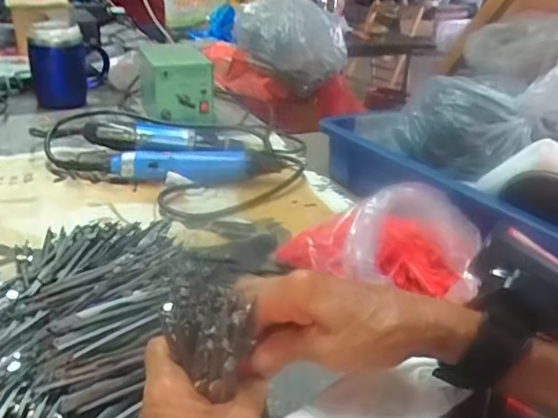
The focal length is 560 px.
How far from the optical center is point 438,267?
1.600 feet

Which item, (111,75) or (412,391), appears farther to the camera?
(111,75)

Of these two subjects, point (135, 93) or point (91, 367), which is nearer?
point (91, 367)

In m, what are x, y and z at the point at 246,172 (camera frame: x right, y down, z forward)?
(-0.039, -0.044, 0.680)

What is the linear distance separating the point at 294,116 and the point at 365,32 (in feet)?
4.893

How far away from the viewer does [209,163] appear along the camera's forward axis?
2.243ft

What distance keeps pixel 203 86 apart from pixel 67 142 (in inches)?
8.29

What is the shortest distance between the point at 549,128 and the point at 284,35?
20.15 inches

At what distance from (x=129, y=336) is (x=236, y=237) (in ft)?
0.705

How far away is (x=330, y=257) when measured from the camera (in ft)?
1.551

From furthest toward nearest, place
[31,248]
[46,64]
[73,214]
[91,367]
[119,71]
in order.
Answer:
[119,71] → [46,64] → [73,214] → [31,248] → [91,367]

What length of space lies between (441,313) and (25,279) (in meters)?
0.341

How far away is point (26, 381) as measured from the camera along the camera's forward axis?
367mm

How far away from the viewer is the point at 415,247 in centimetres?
49.1

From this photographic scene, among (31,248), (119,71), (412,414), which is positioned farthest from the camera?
(119,71)

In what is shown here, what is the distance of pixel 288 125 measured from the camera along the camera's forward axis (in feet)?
3.496

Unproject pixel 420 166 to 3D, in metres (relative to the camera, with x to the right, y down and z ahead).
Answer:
(0.153, -0.046, 0.610)

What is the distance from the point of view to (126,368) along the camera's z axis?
377 mm

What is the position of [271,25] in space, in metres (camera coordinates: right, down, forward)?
(-0.013, -0.322, 0.987)

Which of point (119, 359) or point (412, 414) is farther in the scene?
point (119, 359)

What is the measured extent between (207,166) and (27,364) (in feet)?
1.168

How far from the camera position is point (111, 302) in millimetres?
408

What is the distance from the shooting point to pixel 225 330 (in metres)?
0.296
